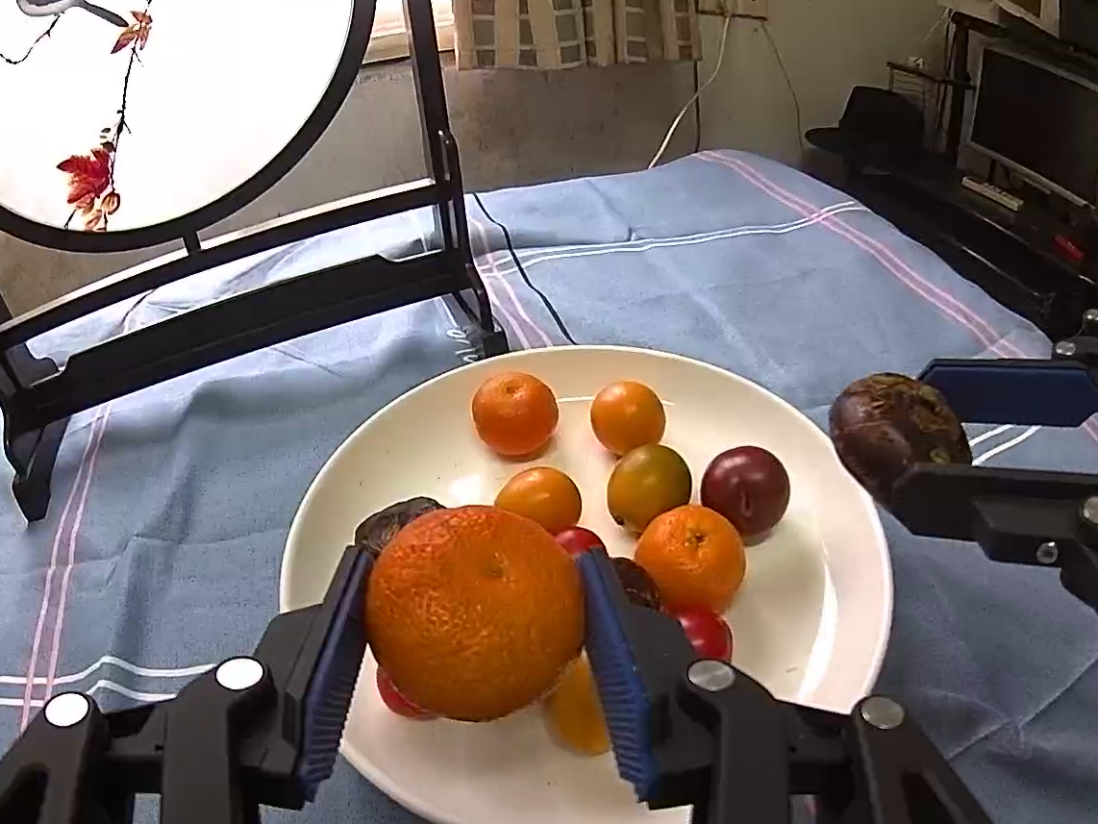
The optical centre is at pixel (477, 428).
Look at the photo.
With axes x right, y down, z forward, give the vector in centimeters that goes from the camera to the black-framed round bird screen. (-19.3, -21.9, 24.6)
